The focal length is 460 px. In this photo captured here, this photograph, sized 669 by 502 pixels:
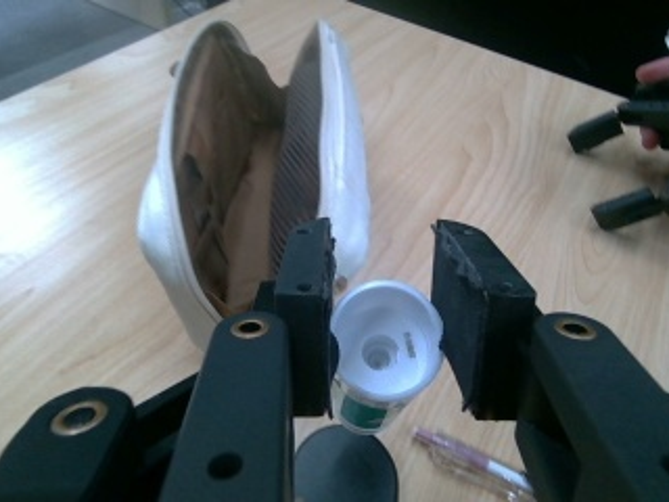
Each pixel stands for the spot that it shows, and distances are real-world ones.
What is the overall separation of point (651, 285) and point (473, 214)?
129mm

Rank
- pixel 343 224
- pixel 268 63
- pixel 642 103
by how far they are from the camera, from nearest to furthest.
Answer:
pixel 343 224 < pixel 642 103 < pixel 268 63

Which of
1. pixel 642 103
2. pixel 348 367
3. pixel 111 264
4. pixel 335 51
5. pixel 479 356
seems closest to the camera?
pixel 479 356

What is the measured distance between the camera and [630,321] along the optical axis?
0.288 meters

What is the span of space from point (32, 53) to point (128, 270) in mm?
1768

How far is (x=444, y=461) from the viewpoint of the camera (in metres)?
0.222

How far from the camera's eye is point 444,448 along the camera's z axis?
0.225 meters

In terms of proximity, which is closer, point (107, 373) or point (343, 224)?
point (343, 224)

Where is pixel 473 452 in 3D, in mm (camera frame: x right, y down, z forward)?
(69, 101, 225)

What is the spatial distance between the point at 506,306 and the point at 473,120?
38.9 centimetres

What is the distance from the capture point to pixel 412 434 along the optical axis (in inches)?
9.05

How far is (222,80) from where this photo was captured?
1.021 feet

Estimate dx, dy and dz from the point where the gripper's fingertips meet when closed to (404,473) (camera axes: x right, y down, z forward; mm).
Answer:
(23, 100, 104)

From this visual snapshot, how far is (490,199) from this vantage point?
0.354 m

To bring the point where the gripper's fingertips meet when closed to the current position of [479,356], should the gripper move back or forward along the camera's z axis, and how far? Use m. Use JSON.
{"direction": "back", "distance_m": 0.035}

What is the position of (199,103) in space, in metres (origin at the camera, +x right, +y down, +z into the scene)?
(-0.073, -0.080, 0.245)

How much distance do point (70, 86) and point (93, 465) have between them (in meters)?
0.447

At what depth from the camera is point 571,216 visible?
34.9cm

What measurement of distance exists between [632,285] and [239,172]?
28.5cm

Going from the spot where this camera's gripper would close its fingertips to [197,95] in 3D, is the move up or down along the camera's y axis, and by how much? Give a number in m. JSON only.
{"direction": "up", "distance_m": 0.091}

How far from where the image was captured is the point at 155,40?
47.5 centimetres

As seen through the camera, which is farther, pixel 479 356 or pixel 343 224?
pixel 343 224

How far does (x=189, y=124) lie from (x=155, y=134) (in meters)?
0.169

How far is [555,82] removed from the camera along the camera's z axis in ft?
1.600

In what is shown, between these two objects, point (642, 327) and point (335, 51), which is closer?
point (335, 51)

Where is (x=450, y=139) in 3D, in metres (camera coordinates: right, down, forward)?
(0.103, -0.099, 0.402)

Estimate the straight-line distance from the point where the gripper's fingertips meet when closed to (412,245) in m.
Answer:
0.206
